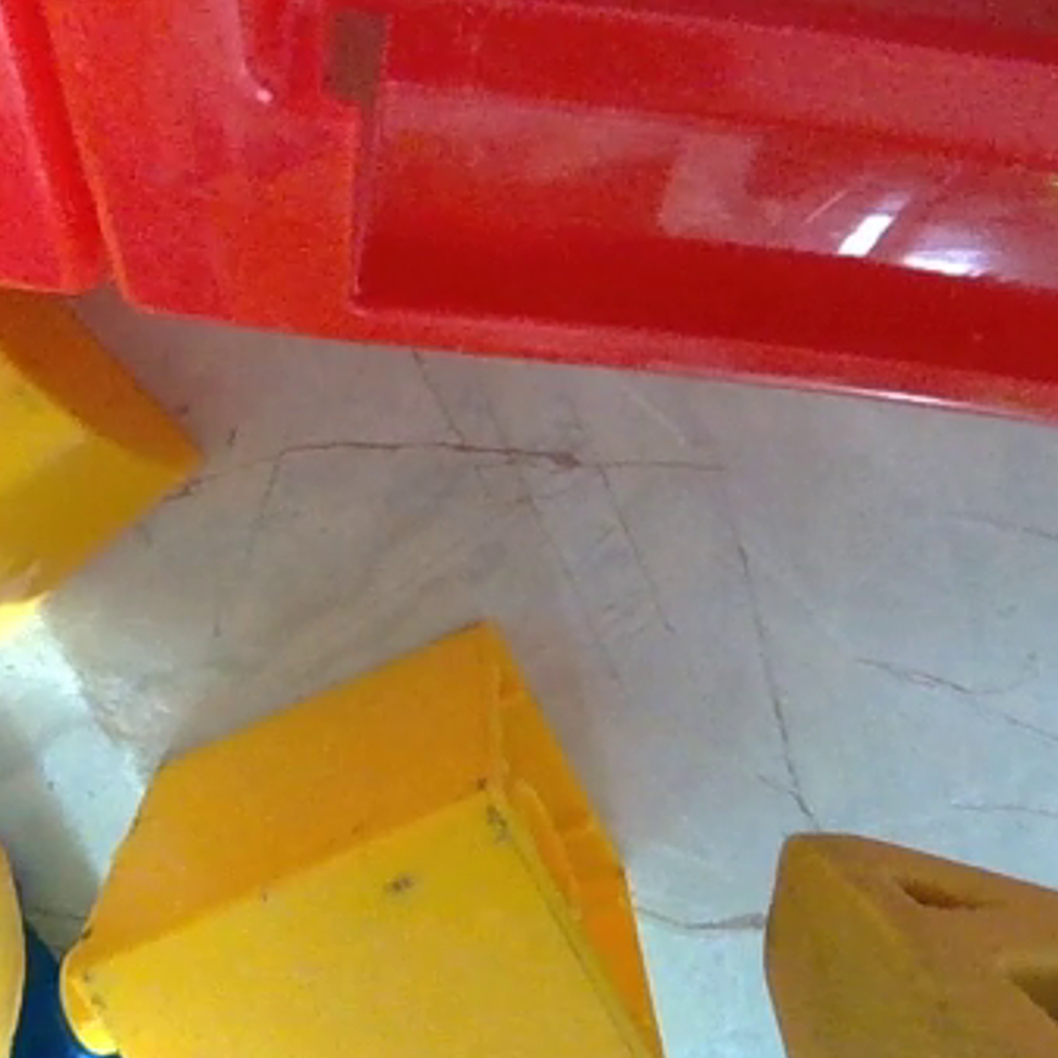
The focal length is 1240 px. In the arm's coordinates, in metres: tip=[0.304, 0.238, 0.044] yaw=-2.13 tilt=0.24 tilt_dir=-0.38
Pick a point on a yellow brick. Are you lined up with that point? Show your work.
Yellow brick: pixel (362, 965)
Where the gripper would land: (391, 909)
Error right in the image ≈ -0.002 m
Error up in the image ≈ -0.001 m
Image right, in the arm's axes = (cos(yaw), sin(yaw)) = (cos(-2.13), sin(-2.13)) = (-0.531, -0.848)
Image up, in the arm's axes = (-sin(yaw), cos(yaw)) = (0.848, -0.531)
Move = error right × image right + error up × image up = -0.002 × (-0.531, -0.848) + (-0.001) × (0.848, -0.531) = (0.000, 0.002) m
Goal = tip + move = (0.304, 0.238) + (0.000, 0.002) = (0.304, 0.240) m
Distance to move = √(0.000² + 0.002²) = 0.002 m
Lined up (within 0.02 m)? 0.002 < 0.02, so yes
